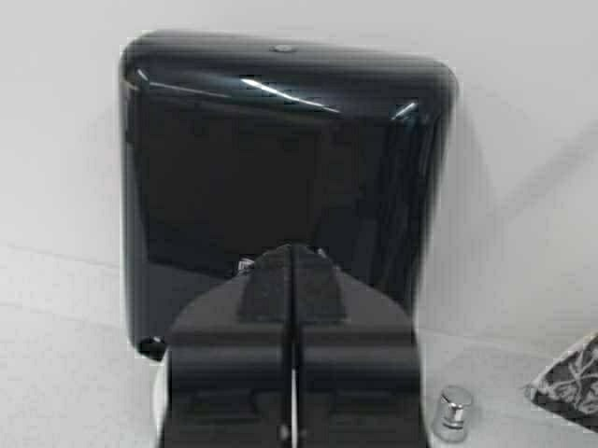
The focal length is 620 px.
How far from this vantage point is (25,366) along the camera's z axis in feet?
2.538

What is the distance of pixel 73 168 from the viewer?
77.4cm

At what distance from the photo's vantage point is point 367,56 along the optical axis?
0.576 m

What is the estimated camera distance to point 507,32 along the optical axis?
1.985 feet

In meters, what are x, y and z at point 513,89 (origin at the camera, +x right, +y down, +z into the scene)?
(0.214, -0.154, 0.625)

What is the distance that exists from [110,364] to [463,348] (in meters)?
0.441

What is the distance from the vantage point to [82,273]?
0.840 m

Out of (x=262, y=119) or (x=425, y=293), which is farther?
(x=425, y=293)

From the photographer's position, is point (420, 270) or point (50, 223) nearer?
point (420, 270)

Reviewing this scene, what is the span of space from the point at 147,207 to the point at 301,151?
162 mm

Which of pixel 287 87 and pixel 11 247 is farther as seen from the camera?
pixel 11 247

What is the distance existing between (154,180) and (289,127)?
0.457ft

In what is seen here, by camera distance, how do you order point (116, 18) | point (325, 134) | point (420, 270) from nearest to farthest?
point (325, 134)
point (420, 270)
point (116, 18)

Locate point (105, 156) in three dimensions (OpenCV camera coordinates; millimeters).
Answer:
(-238, -105, 757)

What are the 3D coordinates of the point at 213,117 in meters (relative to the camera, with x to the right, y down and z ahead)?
(-0.075, -0.108, 0.538)

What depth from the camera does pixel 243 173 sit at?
21.57 inches

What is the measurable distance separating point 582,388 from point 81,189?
0.611m

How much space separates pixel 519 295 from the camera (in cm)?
71.3

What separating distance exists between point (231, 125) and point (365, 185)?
12.7 centimetres

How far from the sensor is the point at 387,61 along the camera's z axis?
56.5 cm

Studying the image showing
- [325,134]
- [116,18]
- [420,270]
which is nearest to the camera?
[325,134]

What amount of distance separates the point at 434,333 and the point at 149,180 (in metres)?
0.387

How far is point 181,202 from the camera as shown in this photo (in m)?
0.573
